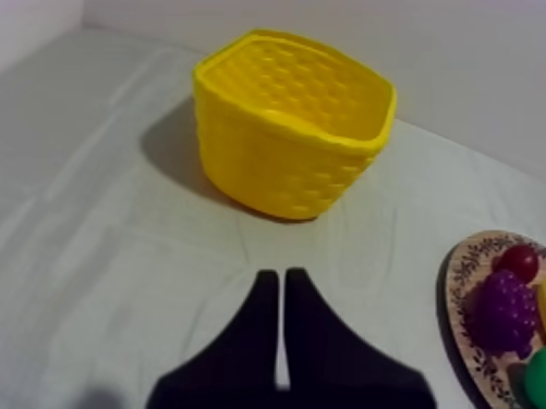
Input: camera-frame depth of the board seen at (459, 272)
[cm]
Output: I'd say 43.1cm.
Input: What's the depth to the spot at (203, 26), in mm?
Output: Roughly 668mm.
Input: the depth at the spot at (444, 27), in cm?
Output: 59.9cm.
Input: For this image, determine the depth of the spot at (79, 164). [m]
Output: Looks like 0.416m.
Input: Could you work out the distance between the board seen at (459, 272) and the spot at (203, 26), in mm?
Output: Just about 553mm.
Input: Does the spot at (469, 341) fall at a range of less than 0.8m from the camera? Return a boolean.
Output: true
